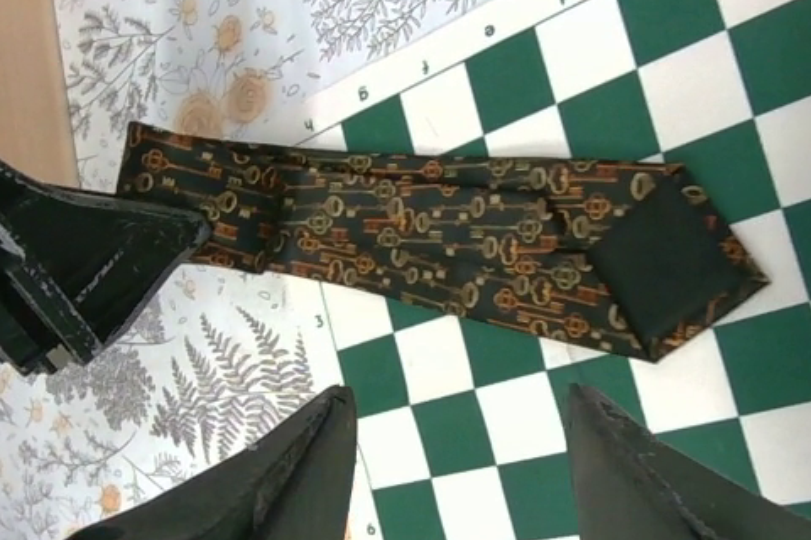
fingers to the chessboard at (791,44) forward along the gripper's pointing direction:
0.17 meters.
sideways offset of the chessboard from fingertips:
0.12 meters right.
